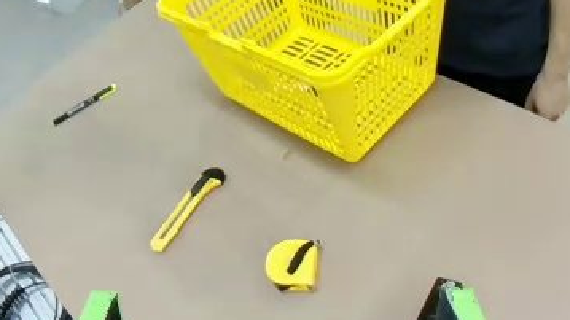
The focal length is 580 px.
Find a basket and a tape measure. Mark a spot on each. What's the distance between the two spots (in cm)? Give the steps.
Basket: at (316, 27), depth ≈ 95.0 cm
Tape measure: at (292, 263), depth ≈ 64.1 cm
Gap in the image plane ≈ 32.1 cm
Depth gap = 95.0 - 64.1 = 30.9 cm
Straight-line distance = √(gap in the image plane² + depth gap²) = √(32.1² + 30.9²) = 44.6 cm
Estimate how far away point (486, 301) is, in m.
0.567
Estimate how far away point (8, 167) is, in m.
0.938
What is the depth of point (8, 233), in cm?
102.5
